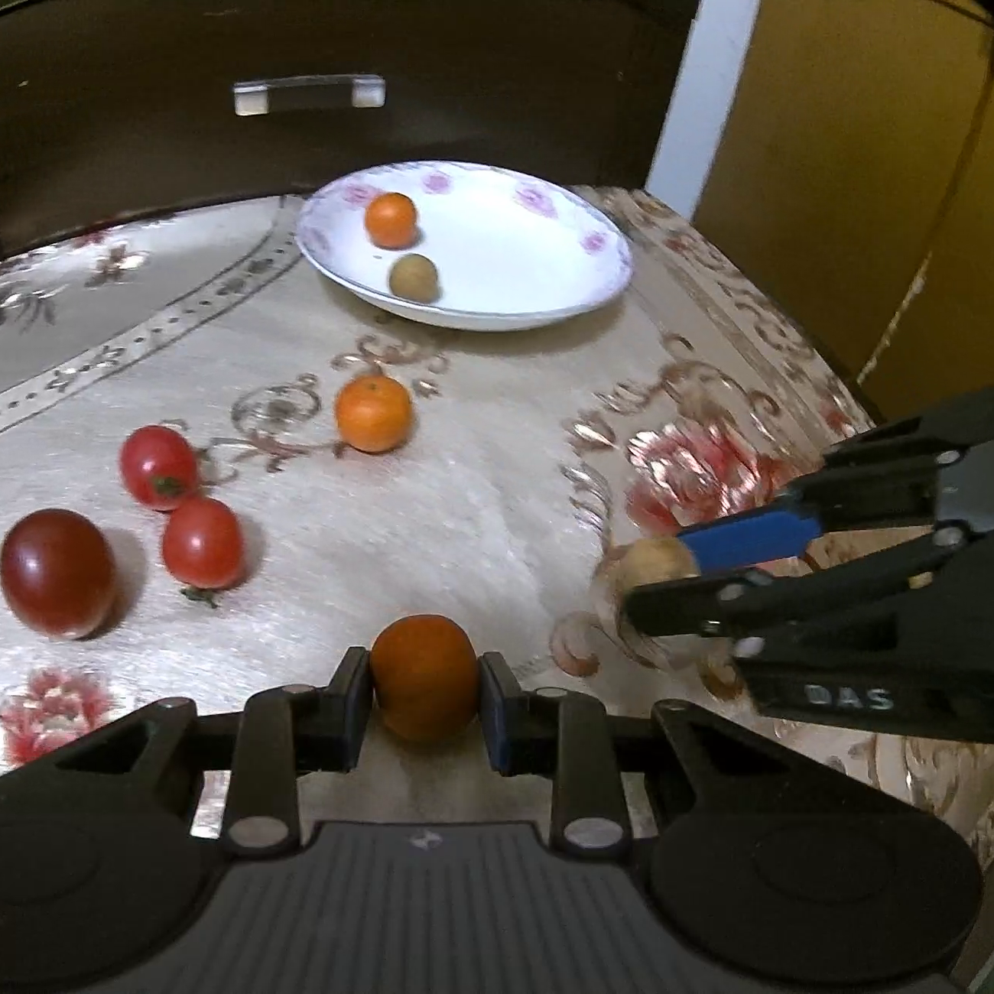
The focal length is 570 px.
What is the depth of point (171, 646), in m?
0.167
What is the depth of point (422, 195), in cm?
31.8
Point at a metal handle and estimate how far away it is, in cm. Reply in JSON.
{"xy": [332, 91], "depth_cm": 26.0}
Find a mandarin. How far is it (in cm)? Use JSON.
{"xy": [421, 661], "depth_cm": 13.4}
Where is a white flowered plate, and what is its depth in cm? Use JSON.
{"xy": [519, 253], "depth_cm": 30.4}
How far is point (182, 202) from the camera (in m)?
0.304
